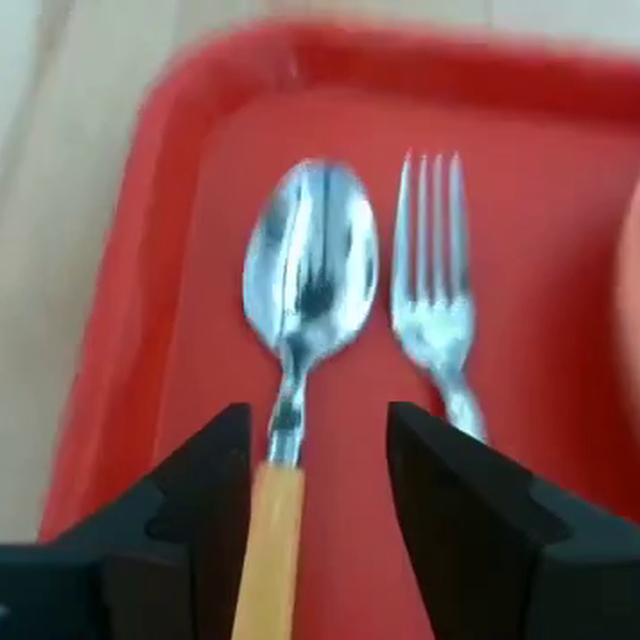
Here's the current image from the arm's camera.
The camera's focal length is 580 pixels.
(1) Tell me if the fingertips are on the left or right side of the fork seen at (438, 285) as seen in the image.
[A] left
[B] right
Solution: A
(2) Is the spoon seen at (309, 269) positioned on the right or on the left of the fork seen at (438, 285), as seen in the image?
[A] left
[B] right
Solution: A
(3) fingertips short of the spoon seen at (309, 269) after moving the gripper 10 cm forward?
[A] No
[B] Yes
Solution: A
